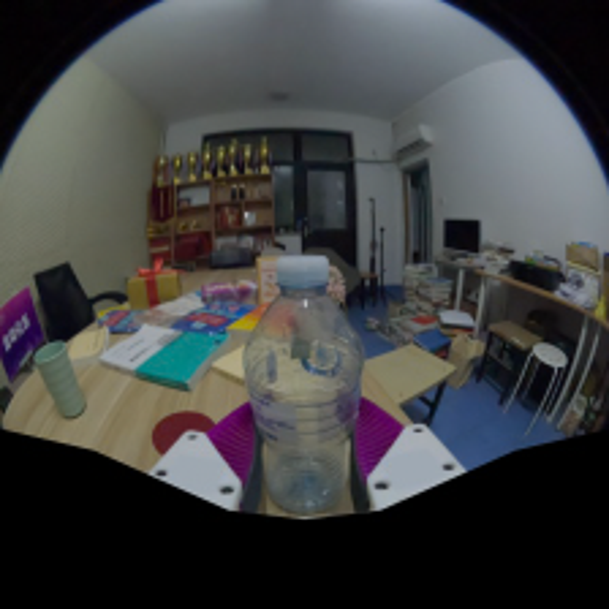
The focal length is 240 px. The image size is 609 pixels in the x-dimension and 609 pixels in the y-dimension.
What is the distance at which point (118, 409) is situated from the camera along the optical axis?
0.801ft

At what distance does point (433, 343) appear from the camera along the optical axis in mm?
1515

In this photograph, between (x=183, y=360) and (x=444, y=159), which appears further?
(x=444, y=159)

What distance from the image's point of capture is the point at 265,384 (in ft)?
0.30

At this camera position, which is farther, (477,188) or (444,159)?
(444,159)

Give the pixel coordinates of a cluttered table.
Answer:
(110, 395)

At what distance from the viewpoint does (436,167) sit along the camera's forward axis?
2.35m

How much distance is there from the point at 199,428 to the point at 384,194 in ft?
13.54

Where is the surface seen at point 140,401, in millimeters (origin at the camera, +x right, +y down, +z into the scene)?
(-259, 153, 277)

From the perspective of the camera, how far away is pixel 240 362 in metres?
0.39

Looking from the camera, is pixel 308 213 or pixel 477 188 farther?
pixel 308 213

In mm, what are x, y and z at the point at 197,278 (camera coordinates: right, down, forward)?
(-677, -152, 1365)

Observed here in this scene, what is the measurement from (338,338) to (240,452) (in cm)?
6.4

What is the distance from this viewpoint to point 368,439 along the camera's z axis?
91mm

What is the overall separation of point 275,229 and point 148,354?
333.2 cm

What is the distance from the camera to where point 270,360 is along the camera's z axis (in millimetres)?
91

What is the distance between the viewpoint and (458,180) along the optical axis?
6.601 ft

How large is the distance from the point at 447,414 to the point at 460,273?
1.46 m

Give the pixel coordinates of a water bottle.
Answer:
[305,381]
